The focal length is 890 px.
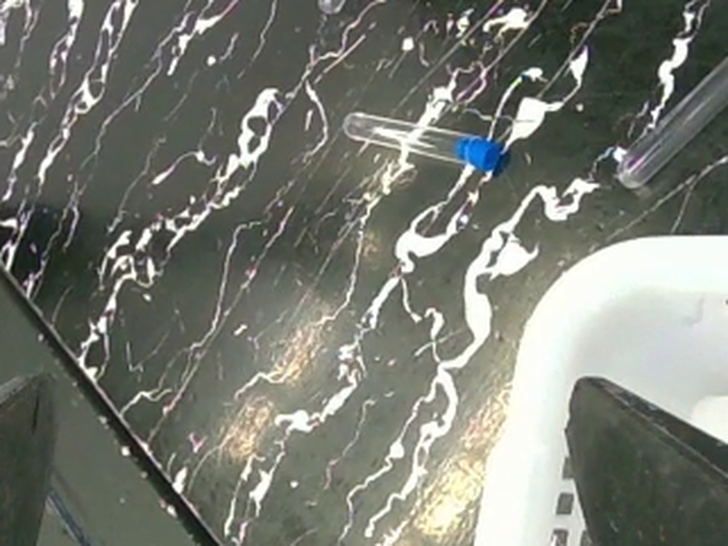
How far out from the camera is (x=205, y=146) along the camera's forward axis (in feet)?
1.651

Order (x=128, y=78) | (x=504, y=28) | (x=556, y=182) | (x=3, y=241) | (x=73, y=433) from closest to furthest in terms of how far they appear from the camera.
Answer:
(x=556, y=182) < (x=504, y=28) < (x=73, y=433) < (x=128, y=78) < (x=3, y=241)

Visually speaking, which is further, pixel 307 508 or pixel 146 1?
pixel 146 1

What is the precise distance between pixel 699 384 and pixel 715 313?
0.133 feet

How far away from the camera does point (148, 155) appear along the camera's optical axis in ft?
1.740

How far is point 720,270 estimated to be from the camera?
22.9cm

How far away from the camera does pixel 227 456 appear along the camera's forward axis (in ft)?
1.471

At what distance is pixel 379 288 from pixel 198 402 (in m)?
0.124

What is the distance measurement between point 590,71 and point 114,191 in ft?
0.988

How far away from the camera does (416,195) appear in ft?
1.357

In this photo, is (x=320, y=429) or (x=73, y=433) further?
(x=73, y=433)

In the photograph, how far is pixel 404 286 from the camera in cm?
40.8

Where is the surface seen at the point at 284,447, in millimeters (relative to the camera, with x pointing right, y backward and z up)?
(-39, -429, -85)

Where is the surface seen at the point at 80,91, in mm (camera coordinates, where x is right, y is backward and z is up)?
(-189, -584, 121)

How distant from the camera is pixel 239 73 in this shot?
1.636 ft

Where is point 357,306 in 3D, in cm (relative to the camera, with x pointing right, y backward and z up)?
(-0.4, -42.0, -1.6)

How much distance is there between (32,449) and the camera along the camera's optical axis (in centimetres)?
13.4

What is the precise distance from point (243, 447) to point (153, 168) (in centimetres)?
18.3

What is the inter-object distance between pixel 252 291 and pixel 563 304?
0.240 metres

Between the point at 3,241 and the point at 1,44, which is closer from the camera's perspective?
the point at 3,241

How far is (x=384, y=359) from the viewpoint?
40.6cm

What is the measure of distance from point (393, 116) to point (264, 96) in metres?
0.088

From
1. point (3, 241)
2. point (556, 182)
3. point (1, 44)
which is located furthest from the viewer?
point (1, 44)
